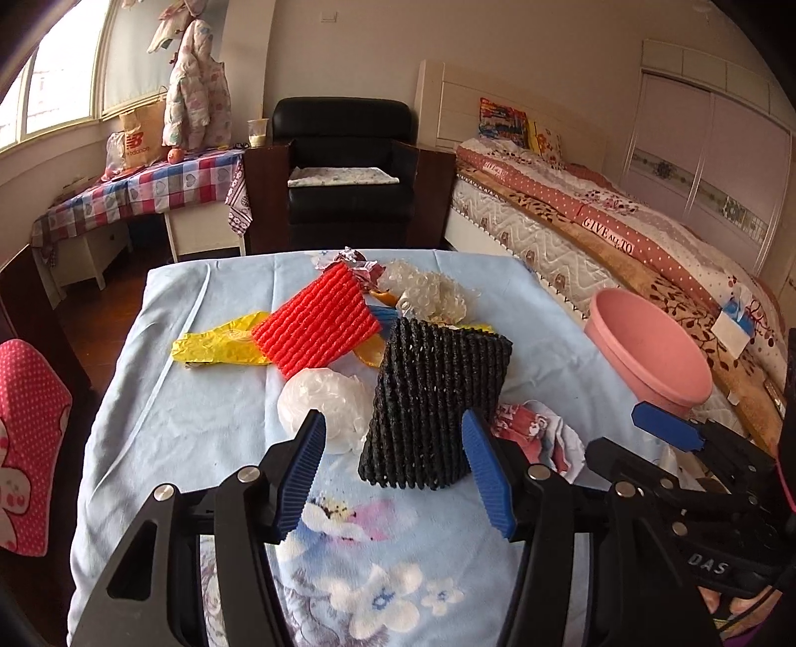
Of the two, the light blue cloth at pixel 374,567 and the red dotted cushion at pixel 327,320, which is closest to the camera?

The light blue cloth

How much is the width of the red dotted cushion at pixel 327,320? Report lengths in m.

0.059 m

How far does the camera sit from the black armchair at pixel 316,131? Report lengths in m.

1.352 m

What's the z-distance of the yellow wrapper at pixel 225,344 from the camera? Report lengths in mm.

225 mm

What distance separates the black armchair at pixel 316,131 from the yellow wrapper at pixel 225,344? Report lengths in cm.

161.7 cm

